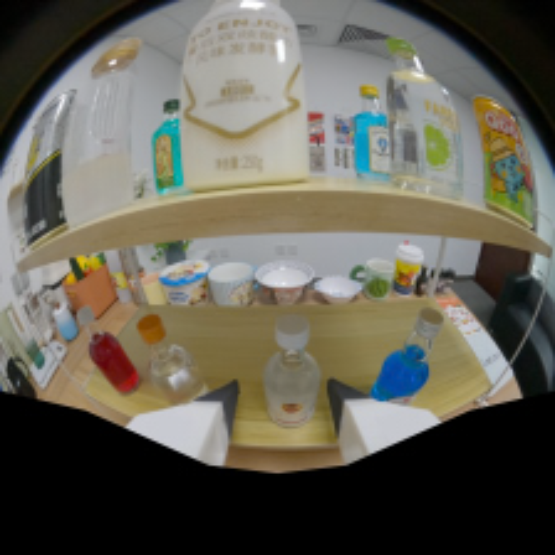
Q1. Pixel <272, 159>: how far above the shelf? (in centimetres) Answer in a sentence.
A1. Its height is 17.8 centimetres.

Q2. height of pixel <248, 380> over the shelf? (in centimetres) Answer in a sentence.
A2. Its height is 0.0 centimetres.

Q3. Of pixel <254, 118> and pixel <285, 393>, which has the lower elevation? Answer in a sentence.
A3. It's pixel <285, 393>.

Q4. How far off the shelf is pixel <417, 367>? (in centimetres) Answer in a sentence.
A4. Its height is 6.2 centimetres.

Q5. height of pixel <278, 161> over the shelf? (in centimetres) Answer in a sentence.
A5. Its height is 17.8 centimetres.

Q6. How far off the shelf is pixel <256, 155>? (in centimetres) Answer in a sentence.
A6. Its height is 18.0 centimetres.

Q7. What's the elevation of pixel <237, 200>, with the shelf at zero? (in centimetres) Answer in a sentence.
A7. It's 16.8 centimetres up.

